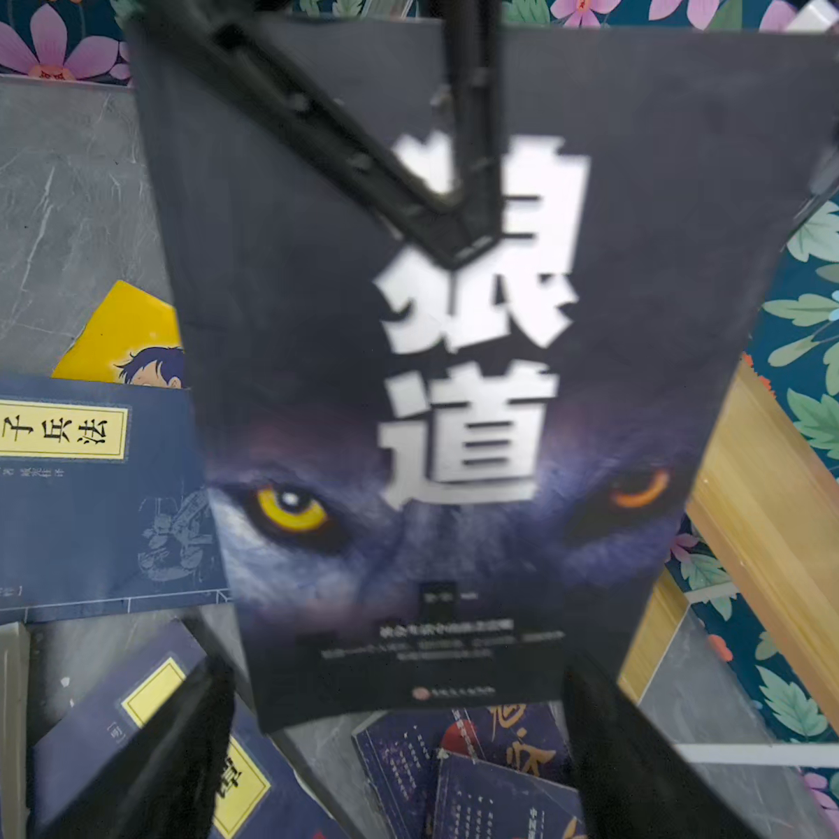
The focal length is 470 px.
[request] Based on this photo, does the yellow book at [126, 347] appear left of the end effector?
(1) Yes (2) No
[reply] 1
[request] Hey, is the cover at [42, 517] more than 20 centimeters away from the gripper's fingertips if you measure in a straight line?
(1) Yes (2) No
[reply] 1
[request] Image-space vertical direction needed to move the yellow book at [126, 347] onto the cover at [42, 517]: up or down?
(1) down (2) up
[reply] 1
